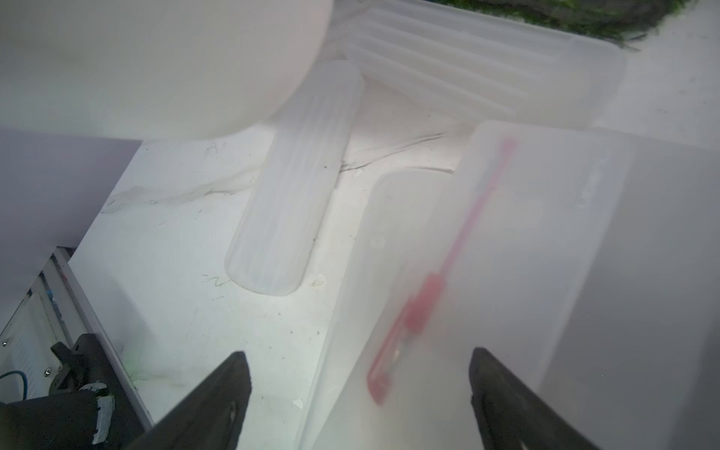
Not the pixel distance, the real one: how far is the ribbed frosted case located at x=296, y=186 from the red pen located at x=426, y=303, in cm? Approximately 16.0 cm
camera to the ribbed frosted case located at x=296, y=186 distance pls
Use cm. Approximately 24.2 cm
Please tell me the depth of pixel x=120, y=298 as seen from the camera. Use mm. Approximately 305 mm
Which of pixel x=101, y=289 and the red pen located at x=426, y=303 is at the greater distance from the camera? Pixel x=101, y=289
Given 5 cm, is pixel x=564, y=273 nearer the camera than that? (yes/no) No
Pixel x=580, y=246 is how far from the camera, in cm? Approximately 10.8 cm
